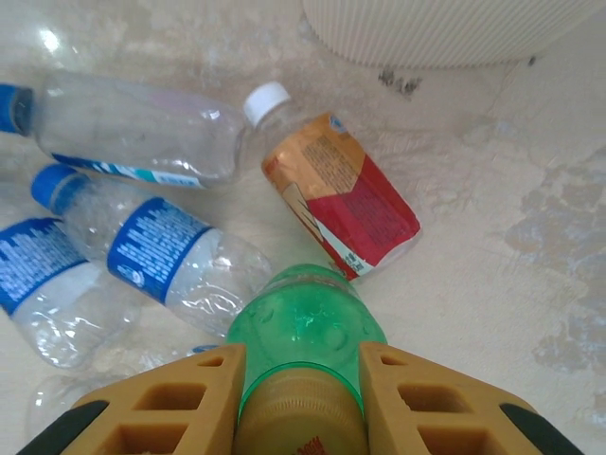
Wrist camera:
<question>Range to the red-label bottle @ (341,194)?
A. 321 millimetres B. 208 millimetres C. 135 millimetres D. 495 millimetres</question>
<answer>B. 208 millimetres</answer>
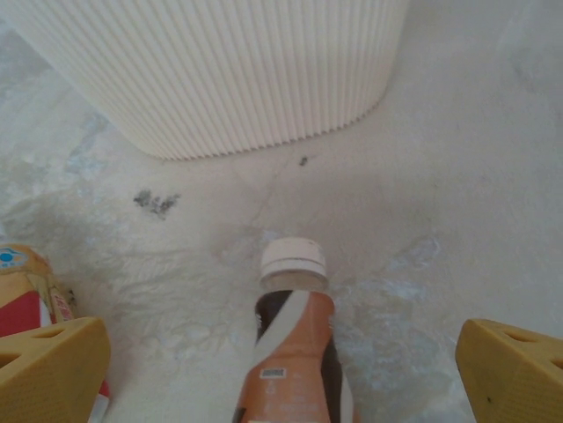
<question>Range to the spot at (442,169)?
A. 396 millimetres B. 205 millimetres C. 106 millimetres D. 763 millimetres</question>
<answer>B. 205 millimetres</answer>
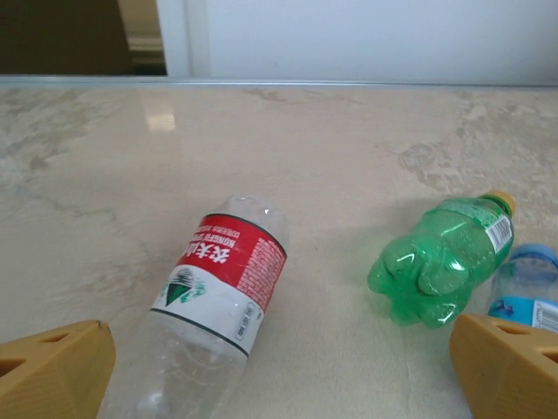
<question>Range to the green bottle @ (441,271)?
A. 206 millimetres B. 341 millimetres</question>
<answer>A. 206 millimetres</answer>
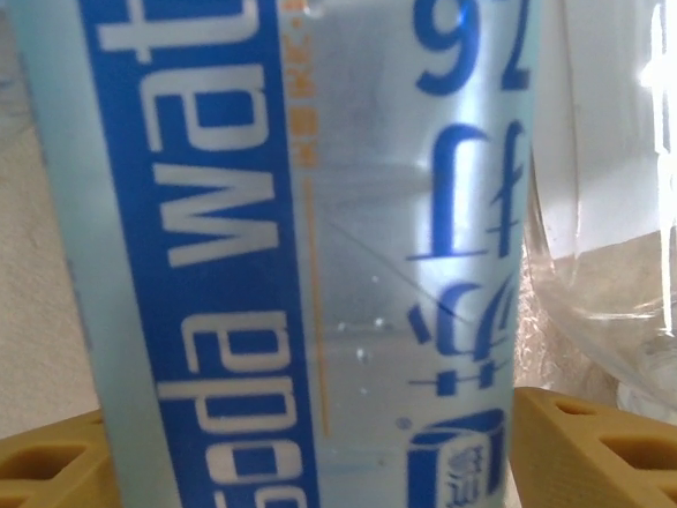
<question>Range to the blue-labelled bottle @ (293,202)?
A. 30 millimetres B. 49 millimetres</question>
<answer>B. 49 millimetres</answer>
